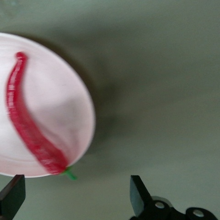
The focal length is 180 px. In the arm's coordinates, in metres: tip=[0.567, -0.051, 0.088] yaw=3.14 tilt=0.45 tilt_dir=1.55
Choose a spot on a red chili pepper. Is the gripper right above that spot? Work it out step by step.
Red chili pepper: at (26, 124)
Going straight down, the gripper lands at: (81, 129)
Gap right in the image ≈ -0.069 m
Gap up in the image ≈ 0.012 m
Image right, in the arm's axes = (cos(yaw), sin(yaw)) = (cos(3.14), sin(3.14)) = (-1.000, 0.002)
Image up, in the arm's axes = (-sin(yaw), cos(yaw)) = (-0.002, -1.000)
Move = gap right × image right + gap up × image up = -0.069 × (-1.000, 0.002) + 0.012 × (-0.002, -1.000) = (0.069, -0.012) m
New position = tip + move = (0.567, -0.051) + (0.069, -0.012) = (0.636, -0.063) m
Distance to move = √(0.069² + (-0.012)²) = 0.070 m
Lined up (within 0.02 m)? 0.070 ≥ 0.02, so no
